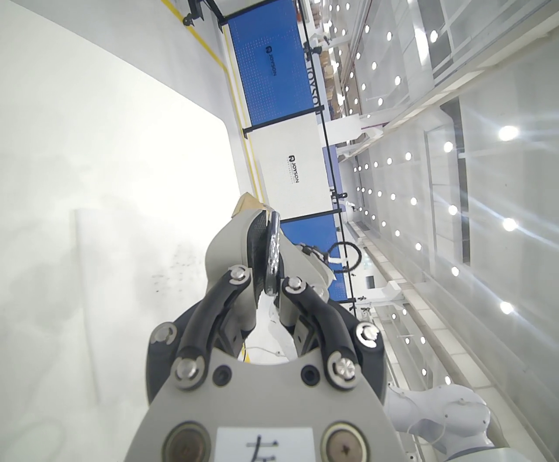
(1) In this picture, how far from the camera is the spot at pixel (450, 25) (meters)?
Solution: 3.241
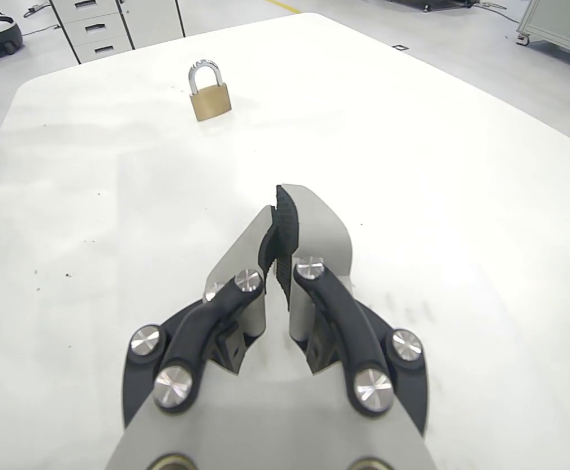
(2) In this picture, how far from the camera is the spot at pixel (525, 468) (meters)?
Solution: 0.122
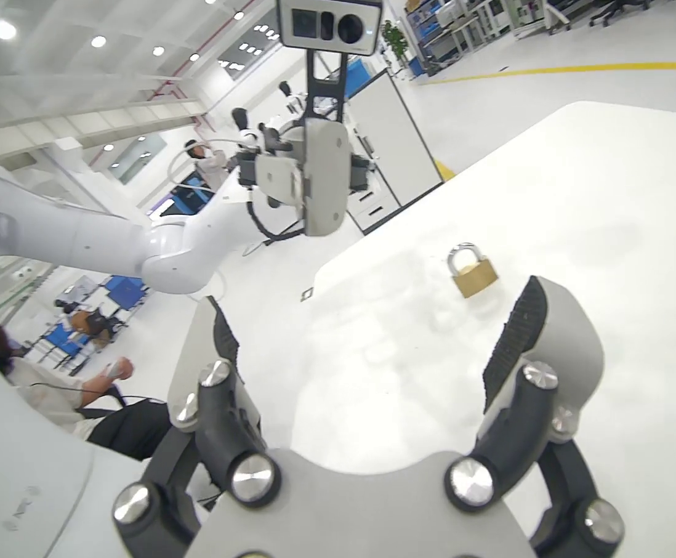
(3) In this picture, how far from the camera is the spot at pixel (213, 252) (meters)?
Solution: 0.503
